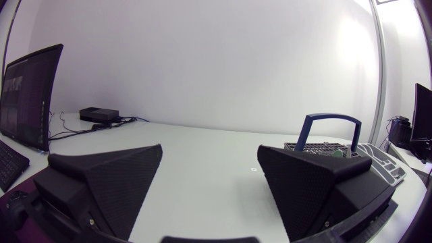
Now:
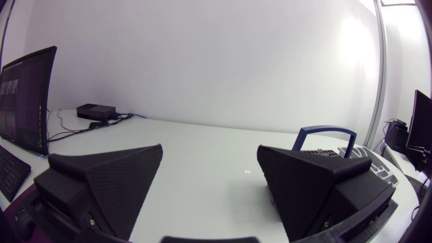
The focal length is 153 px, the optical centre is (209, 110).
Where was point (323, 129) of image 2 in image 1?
[329, 115]
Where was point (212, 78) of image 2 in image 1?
[215, 81]
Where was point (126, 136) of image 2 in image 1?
[129, 137]
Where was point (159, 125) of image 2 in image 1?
[162, 128]
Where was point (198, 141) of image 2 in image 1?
[201, 142]
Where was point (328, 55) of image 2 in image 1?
[327, 56]
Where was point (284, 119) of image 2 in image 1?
[287, 121]
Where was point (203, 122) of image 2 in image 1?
[206, 125]
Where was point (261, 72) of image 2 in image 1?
[262, 74]
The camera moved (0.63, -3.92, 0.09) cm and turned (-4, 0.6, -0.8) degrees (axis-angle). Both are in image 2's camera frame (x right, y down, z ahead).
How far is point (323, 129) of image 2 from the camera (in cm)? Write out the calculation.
Match in image 1: (329, 115)
Lens distortion: too large to triangulate
Depth by eye ≈ 25.5 cm
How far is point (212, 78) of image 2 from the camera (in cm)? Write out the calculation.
Match in image 1: (215, 81)
Lens distortion: small
Without the rotation = (215, 81) rotated by (4, -0.6, 0.8) degrees = (214, 70)
Disparity in y = 70 - 78 = -8 px, too small to triangulate
Depth by eye ≈ 75.1 cm
